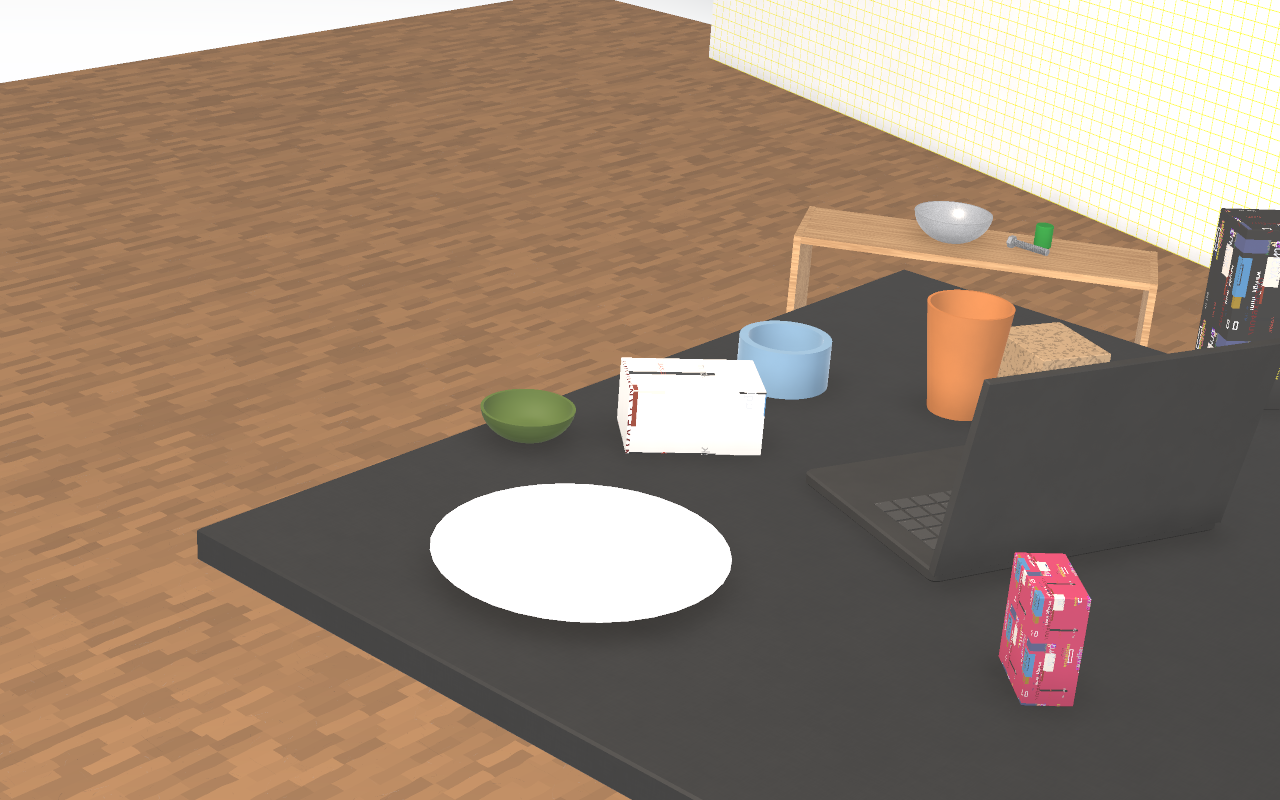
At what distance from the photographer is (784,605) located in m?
1.628

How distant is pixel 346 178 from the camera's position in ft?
18.366

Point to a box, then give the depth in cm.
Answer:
(1044,629), 148.5 cm

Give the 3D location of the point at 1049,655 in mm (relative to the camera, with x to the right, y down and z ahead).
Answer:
(300, 187, 1494)

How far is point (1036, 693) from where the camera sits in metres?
1.506

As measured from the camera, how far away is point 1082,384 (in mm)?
1621

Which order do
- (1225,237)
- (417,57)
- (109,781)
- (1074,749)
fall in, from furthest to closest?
1. (417,57)
2. (109,781)
3. (1225,237)
4. (1074,749)

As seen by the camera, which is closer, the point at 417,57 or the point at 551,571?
the point at 551,571

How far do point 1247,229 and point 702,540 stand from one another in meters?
0.688

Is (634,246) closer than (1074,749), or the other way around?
(1074,749)

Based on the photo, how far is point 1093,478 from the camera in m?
1.694

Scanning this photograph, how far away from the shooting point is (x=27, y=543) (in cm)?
352.6

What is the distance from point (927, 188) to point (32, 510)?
3.058 metres

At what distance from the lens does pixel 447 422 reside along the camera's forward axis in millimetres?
4122

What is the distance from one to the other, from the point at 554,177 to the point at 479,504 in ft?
13.393

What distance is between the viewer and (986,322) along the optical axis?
1.950 m

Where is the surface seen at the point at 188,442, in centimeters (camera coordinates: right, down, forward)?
(-87.4, 8.2, 395.1)

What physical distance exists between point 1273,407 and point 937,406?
362mm
